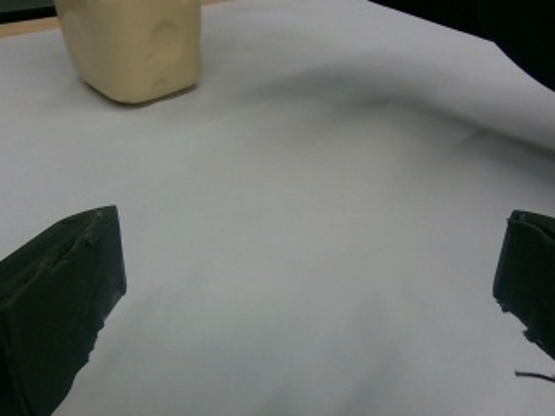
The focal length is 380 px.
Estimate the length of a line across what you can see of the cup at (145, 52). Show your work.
Actual size ≈ 9.8 cm
Edge pixels: (68, 52), (200, 52)
Apparent size = 200 - 68 = 132 px
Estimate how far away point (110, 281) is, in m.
0.080
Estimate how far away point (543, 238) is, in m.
0.074
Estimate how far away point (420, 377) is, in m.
0.156
